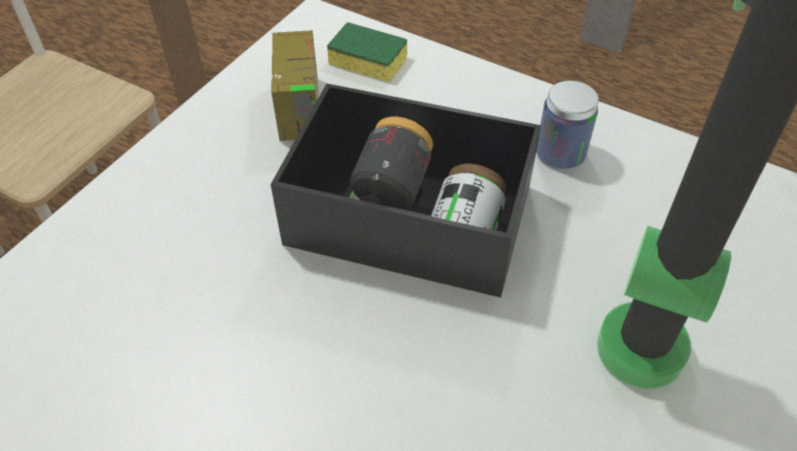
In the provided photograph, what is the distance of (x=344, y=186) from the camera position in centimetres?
108.9

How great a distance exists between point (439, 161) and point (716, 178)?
1.597 ft

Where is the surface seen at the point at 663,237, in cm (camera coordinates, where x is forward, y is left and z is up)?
(75.4, -26.2, -1.2)

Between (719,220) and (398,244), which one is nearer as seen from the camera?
(719,220)

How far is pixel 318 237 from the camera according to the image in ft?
3.235

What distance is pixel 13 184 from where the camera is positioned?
69.34 inches

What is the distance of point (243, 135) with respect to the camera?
3.810 ft

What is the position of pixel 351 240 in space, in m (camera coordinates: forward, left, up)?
(0.970, 0.060, -0.019)

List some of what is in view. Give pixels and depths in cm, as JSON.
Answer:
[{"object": "sponge", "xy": [367, 52], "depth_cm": 122.9}, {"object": "box", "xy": [293, 81], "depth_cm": 109.4}]

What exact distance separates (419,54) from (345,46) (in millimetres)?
131

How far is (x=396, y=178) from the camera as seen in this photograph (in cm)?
90.7

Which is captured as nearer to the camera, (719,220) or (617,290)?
(719,220)

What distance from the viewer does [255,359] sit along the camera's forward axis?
913 millimetres

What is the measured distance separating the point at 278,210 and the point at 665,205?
1.762 feet

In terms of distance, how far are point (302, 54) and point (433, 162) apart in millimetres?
257

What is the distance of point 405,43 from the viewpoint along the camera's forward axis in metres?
1.249

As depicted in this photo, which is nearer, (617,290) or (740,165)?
(740,165)

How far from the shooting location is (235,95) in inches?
48.09
